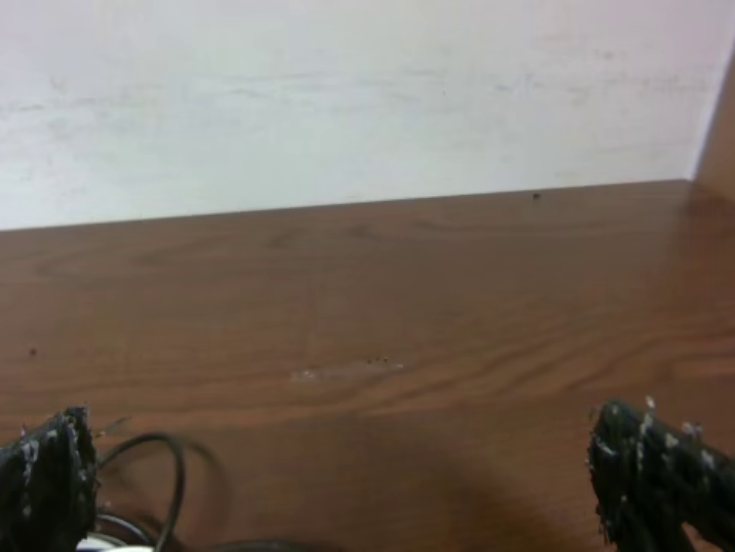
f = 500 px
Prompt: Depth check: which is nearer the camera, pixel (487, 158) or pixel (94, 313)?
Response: pixel (94, 313)

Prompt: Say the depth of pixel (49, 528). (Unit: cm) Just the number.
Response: 7.9

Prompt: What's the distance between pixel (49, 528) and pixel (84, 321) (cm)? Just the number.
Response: 37.6

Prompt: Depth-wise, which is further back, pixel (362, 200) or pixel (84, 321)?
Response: pixel (362, 200)

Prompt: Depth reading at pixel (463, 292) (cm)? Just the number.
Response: 42.8

